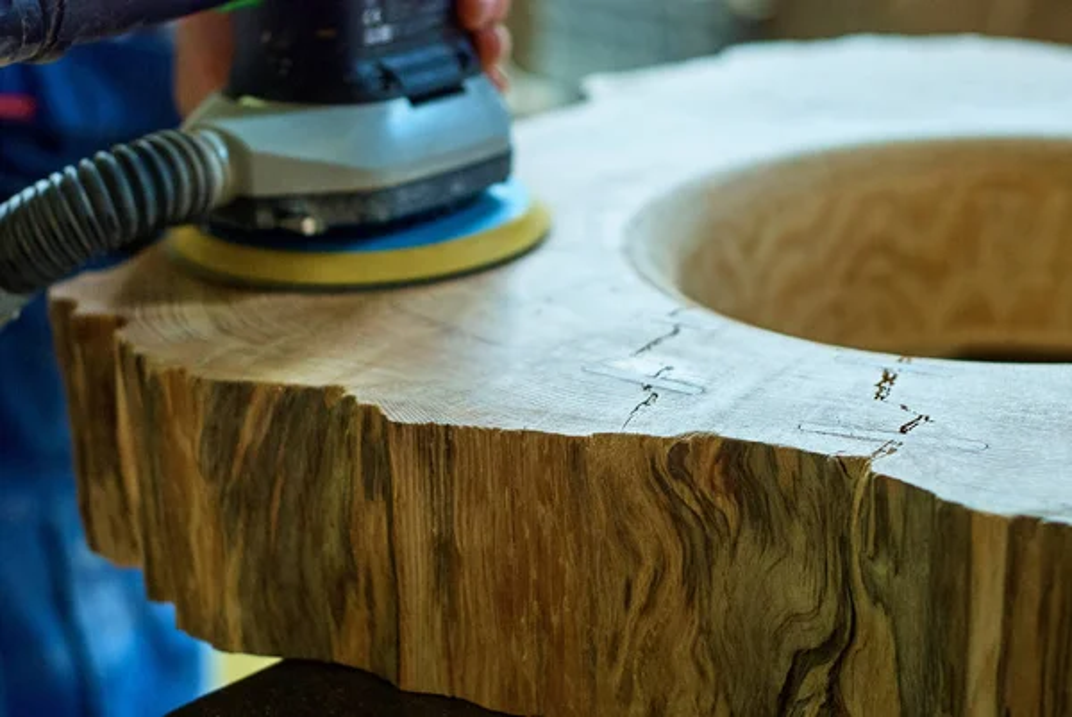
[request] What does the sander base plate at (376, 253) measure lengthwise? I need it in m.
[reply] 0.150
